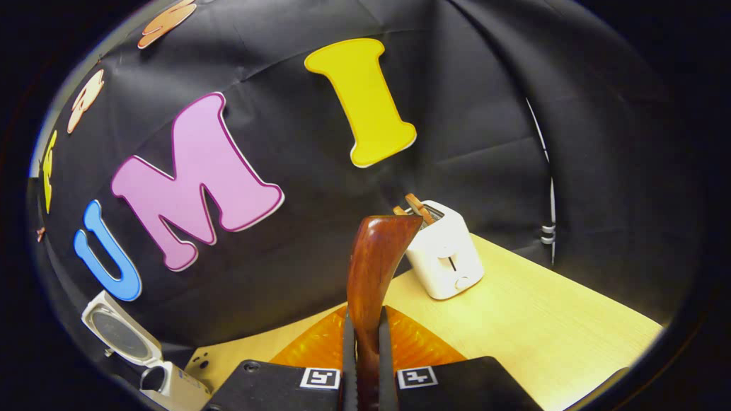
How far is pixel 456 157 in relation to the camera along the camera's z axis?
498 mm

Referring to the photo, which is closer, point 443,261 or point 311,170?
point 443,261

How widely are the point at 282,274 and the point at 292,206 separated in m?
0.195

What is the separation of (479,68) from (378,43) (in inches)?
9.68

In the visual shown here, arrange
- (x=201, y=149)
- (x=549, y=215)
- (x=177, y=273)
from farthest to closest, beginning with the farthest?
(x=549, y=215) → (x=177, y=273) → (x=201, y=149)

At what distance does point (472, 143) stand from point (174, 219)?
2.292ft

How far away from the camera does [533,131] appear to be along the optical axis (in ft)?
1.412

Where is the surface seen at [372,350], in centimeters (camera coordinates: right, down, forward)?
(0.4, 8.7, 9.8)

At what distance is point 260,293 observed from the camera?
19.25 inches

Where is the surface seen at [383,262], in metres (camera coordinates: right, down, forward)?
(0.008, 0.028, 0.096)

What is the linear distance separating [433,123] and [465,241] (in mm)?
302

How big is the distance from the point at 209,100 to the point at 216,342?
0.805m

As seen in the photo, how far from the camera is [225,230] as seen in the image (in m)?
0.406

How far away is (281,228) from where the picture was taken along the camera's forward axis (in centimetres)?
45.1

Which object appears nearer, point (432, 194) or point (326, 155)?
point (326, 155)

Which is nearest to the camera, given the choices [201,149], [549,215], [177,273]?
[201,149]

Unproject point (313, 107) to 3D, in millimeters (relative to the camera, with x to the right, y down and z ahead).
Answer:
(-99, -214, 393)

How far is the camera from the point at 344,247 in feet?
1.697

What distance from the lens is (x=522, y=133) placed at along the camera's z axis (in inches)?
17.34

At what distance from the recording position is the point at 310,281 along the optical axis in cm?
52.1

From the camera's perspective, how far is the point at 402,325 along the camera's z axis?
0.106m

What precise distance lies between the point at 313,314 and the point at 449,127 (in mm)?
655

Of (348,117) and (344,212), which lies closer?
(348,117)
